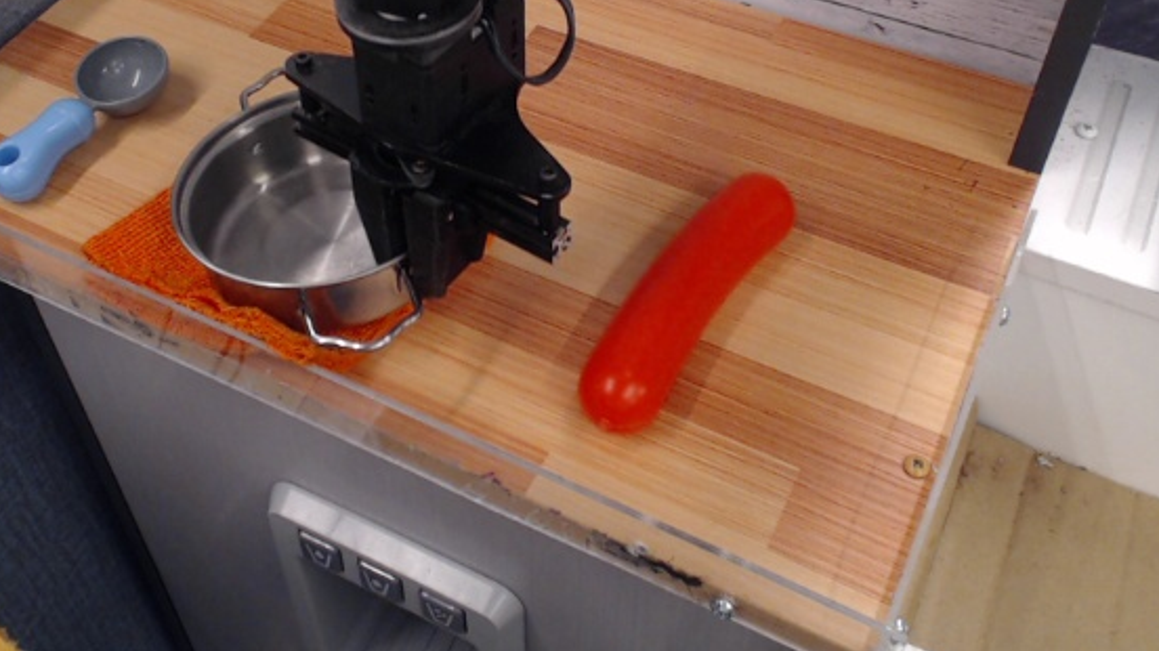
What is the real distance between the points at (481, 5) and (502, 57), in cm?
3.1
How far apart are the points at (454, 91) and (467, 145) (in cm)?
1.7
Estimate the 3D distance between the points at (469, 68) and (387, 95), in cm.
2.5
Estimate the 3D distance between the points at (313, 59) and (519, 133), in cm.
7.4
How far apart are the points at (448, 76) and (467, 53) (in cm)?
0.9
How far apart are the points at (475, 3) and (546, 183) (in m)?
0.054
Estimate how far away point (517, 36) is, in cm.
37.8
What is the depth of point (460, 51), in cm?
35.5
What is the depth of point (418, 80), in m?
0.349
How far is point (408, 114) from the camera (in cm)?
36.2
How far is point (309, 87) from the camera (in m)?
0.393
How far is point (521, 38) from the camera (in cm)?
38.1
